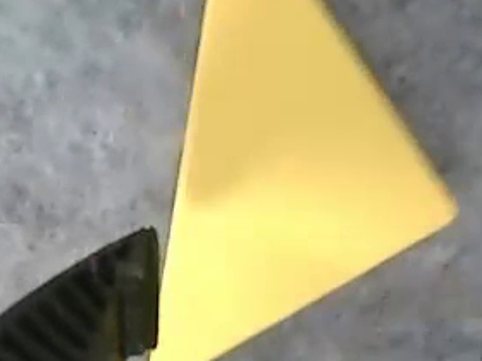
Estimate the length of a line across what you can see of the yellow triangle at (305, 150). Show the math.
True size ≈ 4.4 cm
Opposite edges: (187, 132), (433, 171)
Apparent size = √((433 - 187)² + (171 - 132)²) = 249 px
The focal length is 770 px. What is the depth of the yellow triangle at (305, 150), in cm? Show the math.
Depth = focal length · true size / apparent size = 770 · 4.4 / 249 = 13.6 cm
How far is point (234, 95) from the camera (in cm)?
13.1
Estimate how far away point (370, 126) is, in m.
0.132
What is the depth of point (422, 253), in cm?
14.7
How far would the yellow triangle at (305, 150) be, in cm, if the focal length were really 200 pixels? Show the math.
Depth = focal length · true size / apparent size = 200 · 4.4 / 249 = 3.5 cm
